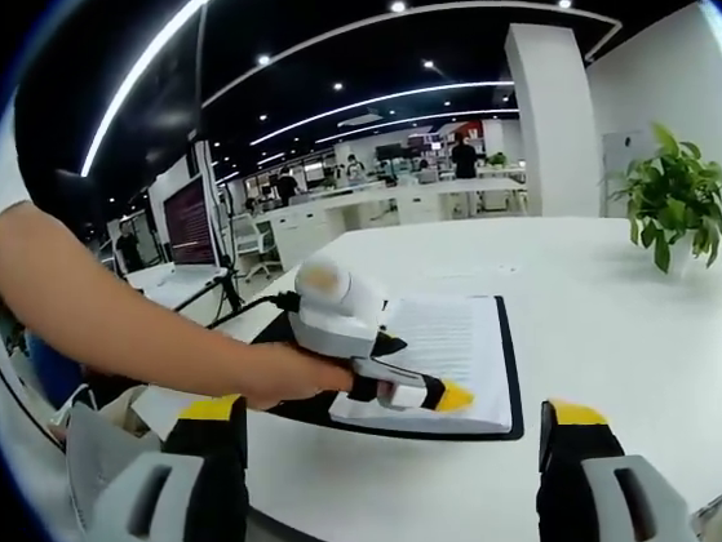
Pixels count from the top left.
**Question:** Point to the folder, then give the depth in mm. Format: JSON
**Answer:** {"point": [461, 345], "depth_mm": 362}

